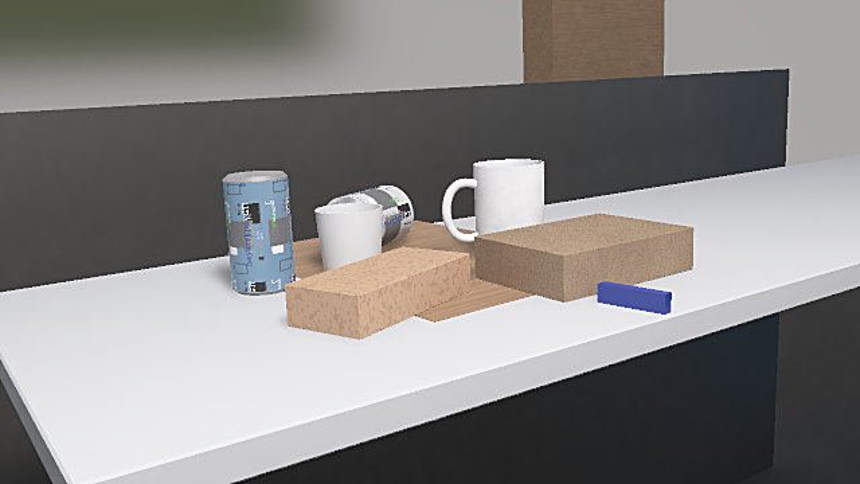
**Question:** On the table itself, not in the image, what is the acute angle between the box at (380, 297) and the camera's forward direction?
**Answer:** approximately 35°

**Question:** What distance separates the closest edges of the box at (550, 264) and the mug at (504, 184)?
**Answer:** approximately 18 millimetres

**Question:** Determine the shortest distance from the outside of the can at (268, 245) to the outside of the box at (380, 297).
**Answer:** approximately 90 millimetres

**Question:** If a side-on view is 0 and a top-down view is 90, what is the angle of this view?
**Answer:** approximately 11°

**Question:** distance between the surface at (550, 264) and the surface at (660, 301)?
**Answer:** approximately 109 millimetres

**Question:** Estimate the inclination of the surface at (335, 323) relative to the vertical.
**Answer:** approximately 0°

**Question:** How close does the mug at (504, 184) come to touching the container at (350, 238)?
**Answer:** approximately 68 millimetres

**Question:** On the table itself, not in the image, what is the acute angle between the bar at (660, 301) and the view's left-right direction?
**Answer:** approximately 44°

